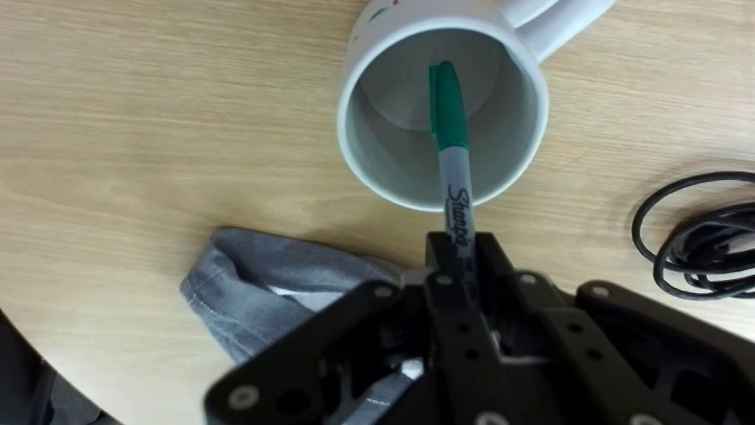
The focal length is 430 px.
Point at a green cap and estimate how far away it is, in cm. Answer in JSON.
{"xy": [446, 105], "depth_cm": 19.1}
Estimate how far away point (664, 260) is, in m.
0.323
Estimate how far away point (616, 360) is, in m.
0.087
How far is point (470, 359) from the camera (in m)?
0.088
